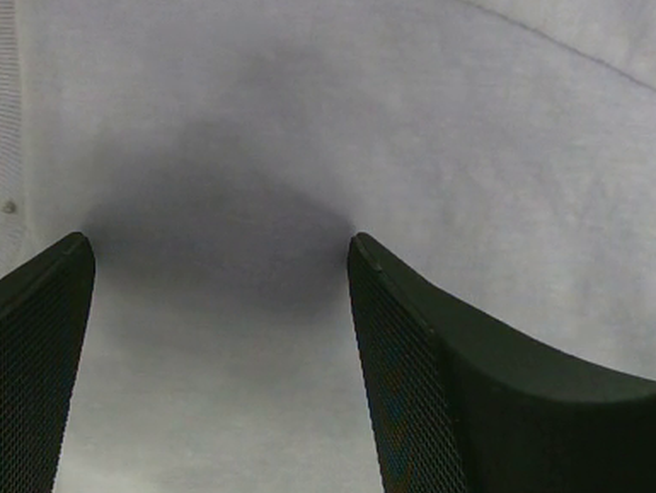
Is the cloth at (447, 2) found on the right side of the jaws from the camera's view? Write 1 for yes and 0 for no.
1
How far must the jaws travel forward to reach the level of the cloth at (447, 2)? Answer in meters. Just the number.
0.038
